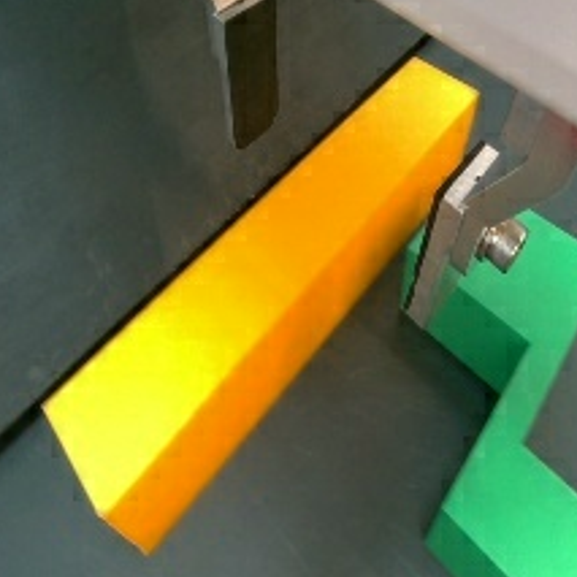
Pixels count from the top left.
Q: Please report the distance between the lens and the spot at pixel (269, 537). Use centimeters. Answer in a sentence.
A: Relative to the camera, the spot at pixel (269, 537) sits at a depth of 14.7 cm.
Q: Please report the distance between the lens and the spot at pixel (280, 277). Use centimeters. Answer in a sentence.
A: Relative to the camera, the spot at pixel (280, 277) sits at a depth of 15.2 cm.
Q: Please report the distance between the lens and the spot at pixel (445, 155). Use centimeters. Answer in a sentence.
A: Relative to the camera, the spot at pixel (445, 155) sits at a depth of 19.7 cm.
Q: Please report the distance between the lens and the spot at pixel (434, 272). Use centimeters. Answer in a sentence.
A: Relative to the camera, the spot at pixel (434, 272) sits at a depth of 12.4 cm.
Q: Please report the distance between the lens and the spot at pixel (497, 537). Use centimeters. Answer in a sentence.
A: Relative to the camera, the spot at pixel (497, 537) sits at a depth of 11.3 cm.
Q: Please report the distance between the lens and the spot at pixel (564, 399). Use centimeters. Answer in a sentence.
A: Relative to the camera, the spot at pixel (564, 399) sits at a depth of 16.1 cm.
